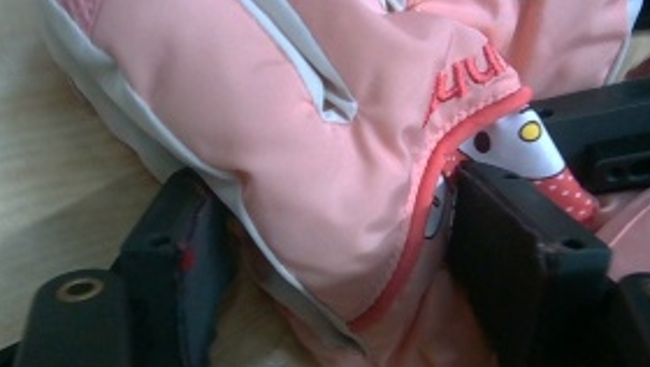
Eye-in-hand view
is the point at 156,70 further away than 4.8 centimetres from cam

Yes.

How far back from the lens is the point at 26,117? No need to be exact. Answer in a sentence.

The point at 26,117 is at a depth of 10 centimetres.

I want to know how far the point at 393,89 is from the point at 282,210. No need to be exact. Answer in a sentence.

The direct distance between the point at 393,89 and the point at 282,210 works out to 3 centimetres.

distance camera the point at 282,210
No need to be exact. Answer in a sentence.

The distance from the camera to the point at 282,210 comes out to 9 centimetres.

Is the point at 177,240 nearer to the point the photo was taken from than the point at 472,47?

Yes.

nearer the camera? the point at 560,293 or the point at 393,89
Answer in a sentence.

Comparing the point at 560,293 and the point at 393,89, the smaller distance from the camera belongs to the point at 560,293.

